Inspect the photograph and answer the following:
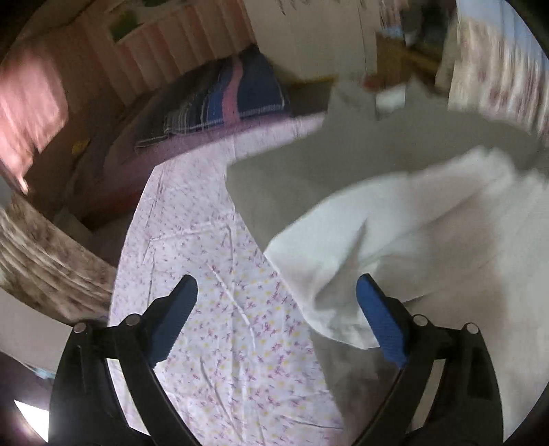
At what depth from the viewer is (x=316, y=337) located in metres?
0.143

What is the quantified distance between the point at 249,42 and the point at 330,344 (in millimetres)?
3153

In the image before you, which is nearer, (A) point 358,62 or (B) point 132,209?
(B) point 132,209

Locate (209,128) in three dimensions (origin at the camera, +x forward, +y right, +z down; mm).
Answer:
(1042, -354, -496)

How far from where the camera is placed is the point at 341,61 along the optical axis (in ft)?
6.229

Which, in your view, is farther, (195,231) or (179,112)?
(179,112)

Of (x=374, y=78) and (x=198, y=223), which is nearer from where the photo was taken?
(x=198, y=223)

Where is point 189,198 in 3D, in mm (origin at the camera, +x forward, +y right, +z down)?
(283, -120, -30)

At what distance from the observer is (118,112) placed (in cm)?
214.3

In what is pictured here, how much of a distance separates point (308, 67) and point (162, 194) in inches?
96.76

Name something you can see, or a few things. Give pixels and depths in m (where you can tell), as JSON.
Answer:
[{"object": "flowered sheet", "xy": [206, 246], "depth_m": 0.228}, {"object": "garment", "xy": [395, 234]}]

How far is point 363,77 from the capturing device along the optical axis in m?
1.556

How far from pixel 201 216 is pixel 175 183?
0.351 ft

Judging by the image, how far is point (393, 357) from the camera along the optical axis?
0.060 metres

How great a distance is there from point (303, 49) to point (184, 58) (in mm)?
1625

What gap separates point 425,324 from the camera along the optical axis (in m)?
0.061

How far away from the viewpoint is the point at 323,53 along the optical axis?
5.988 ft

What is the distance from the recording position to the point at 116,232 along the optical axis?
4.653 feet
